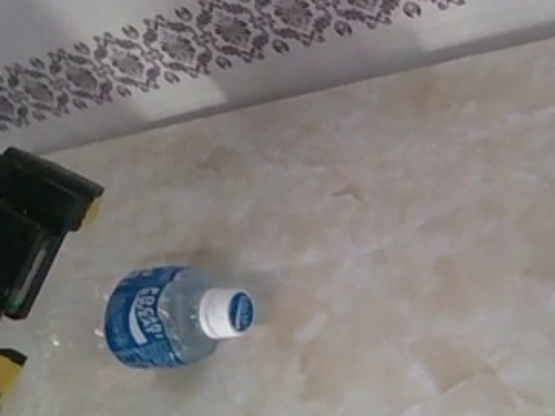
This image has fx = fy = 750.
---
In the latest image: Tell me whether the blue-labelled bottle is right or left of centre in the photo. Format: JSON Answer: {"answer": "left"}
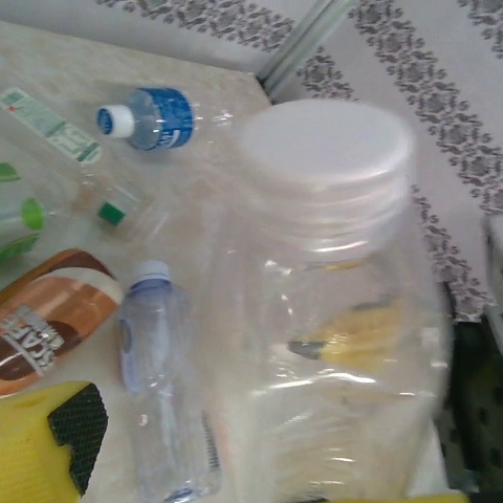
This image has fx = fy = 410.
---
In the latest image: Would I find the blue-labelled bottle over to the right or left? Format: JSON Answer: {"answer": "left"}
